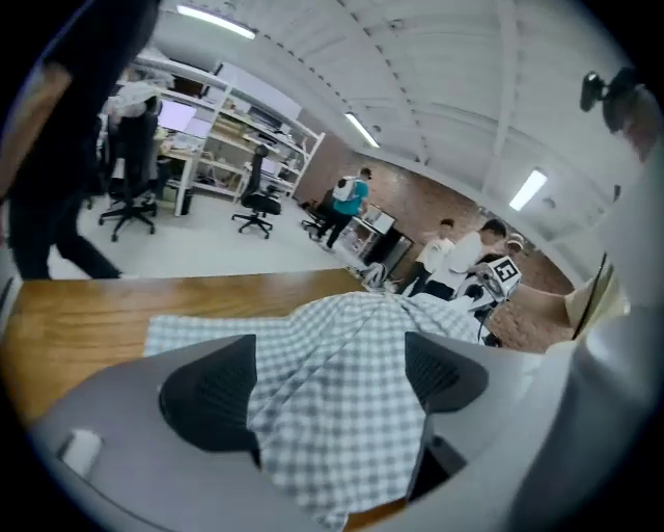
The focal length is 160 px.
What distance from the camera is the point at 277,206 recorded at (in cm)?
168.4
